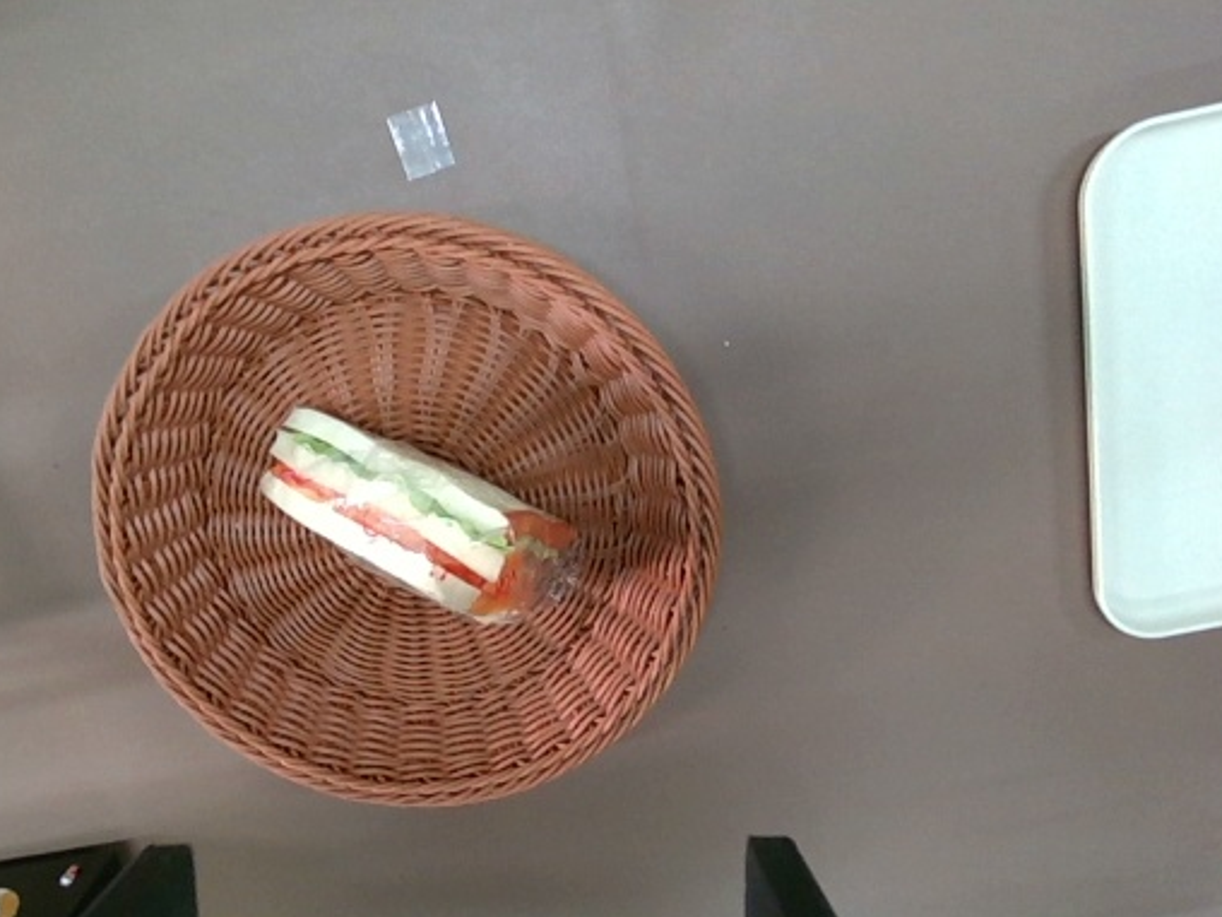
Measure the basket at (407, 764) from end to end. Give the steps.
True span ≈ 29.5 cm
Edge pixels: (92, 510), (720, 510)
Span in pixels = 720 - 92 = 628 px
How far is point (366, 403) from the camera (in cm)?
47.3
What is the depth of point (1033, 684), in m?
0.519
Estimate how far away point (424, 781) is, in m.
0.487
